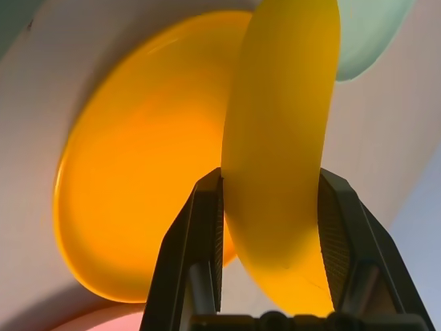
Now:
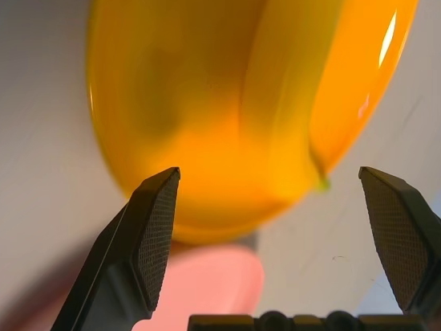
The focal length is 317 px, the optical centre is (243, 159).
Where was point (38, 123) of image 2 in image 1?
[20, 210]
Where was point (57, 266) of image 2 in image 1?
[12, 324]
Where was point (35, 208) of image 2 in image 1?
[4, 274]
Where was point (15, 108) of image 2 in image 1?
[5, 201]
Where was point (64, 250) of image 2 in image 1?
[21, 309]
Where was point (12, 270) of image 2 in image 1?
out of view
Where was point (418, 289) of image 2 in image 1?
on the gripper
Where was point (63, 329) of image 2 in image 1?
on the gripper
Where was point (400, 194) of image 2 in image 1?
on the gripper
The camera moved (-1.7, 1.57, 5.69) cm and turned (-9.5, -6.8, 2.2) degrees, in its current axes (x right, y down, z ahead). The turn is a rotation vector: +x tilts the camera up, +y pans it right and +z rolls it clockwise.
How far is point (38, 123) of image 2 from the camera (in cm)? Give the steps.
In image 1: (20, 210)
Lens distortion: small
Without the rotation = (20, 210) rotated by (9.5, 6.8, -2.2) degrees = (76, 162)
Disparity in y = 162 - 123 = 39 px
Pixels from centre = 162 - 159 = 3 px
Depth = (focal length * move down - pixels from centre * move ahead) / disparity = (317 * 1.57 - 3 * 5.69) / 39 = (497.69 - 17.07) / 39 = 480.62 / 39 = 12.3 cm
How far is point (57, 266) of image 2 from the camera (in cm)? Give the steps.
In image 1: (12, 324)
Lens distortion: small
Without the rotation = (12, 324) rotated by (9.5, 6.8, -2.2) degrees = (82, 260)
Disparity in x = 82 - 57 = 25 px
Pixels from centre = 82 - 243 = -161 px
Depth = (focal length * move right - pixels from centre * move ahead) / disparity = (317 * (-1.7) - (-161) * 5.69) / 25 = (-538.9 - (-916.09)) / 25 = 377.19 / 25 = 15.1 cm
